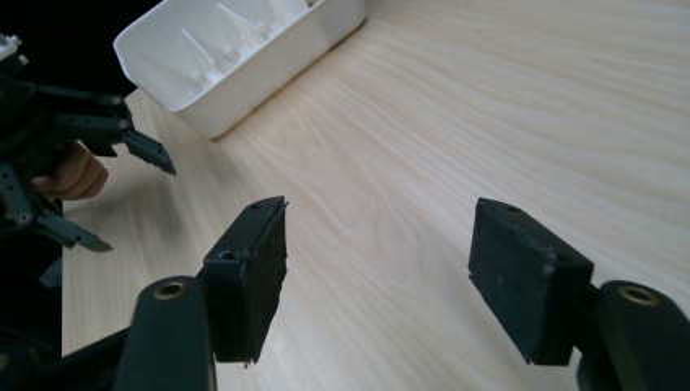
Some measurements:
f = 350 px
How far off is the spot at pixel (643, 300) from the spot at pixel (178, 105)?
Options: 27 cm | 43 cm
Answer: 43 cm
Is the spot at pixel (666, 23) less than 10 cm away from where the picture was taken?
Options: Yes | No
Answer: No
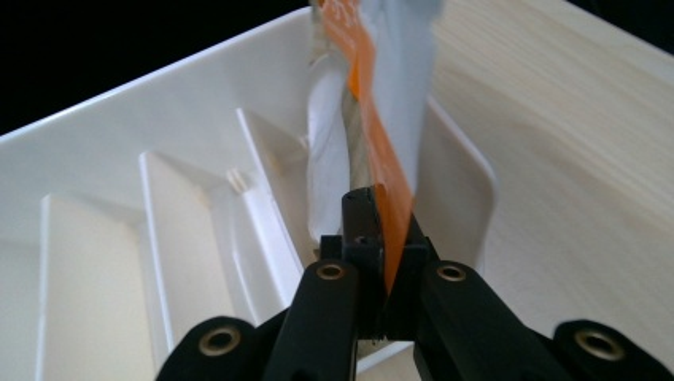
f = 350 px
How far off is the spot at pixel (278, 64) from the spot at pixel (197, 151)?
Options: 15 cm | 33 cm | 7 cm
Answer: 7 cm
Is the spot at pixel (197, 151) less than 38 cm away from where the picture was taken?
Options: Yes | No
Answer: Yes
